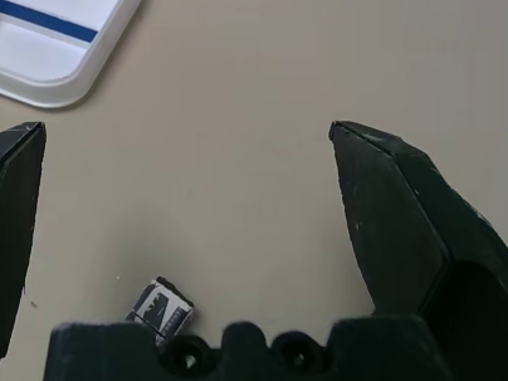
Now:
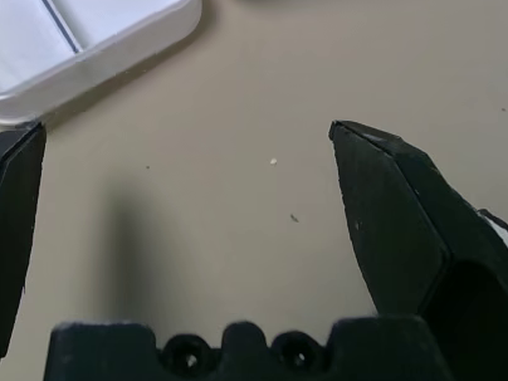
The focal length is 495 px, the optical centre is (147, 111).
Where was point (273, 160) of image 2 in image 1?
hidden
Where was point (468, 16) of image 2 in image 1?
[172, 122]
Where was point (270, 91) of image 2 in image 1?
hidden
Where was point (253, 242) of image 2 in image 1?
hidden
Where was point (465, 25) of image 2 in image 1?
[170, 129]
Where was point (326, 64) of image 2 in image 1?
[67, 169]
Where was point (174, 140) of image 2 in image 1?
out of view
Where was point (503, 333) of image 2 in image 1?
on the gripper
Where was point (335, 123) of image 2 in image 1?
on the gripper
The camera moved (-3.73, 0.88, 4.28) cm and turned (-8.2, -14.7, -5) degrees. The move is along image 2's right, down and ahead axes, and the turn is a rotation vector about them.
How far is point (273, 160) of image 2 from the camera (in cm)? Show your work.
Match in image 1: hidden, so can't triangulate
Estimated depth: about 14.3 cm
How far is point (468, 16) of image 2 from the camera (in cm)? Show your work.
Match in image 1: (172, 122)
Lens distortion: too large to triangulate
Estimated depth: about 15.2 cm
